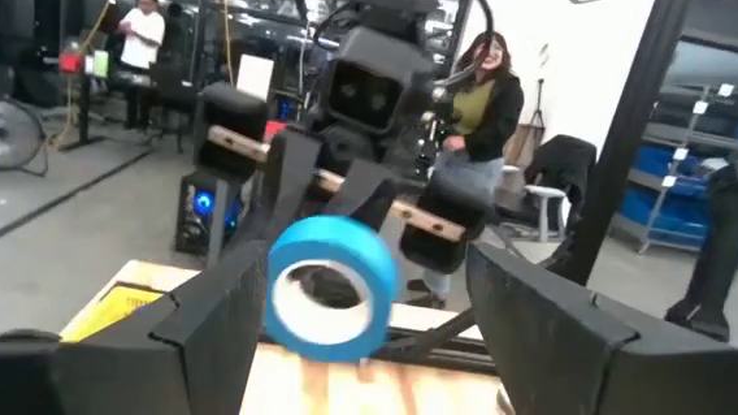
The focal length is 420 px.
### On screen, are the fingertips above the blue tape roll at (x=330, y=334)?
Yes

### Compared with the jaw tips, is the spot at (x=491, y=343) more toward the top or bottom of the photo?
Bottom

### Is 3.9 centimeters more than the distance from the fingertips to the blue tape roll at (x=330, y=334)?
No

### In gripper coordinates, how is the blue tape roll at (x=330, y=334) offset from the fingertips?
Left 1.1 centimeters; down 7.2 centimeters; forward 5.7 centimeters

